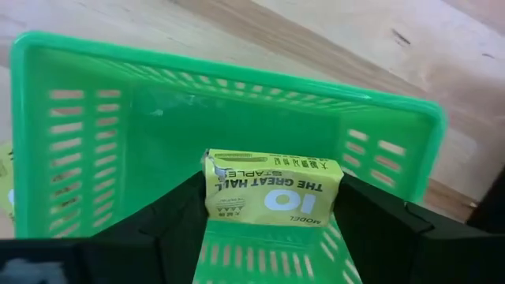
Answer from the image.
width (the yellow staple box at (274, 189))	27 millimetres.
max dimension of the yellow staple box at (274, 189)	48 millimetres.
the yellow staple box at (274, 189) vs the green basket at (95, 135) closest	The yellow staple box.
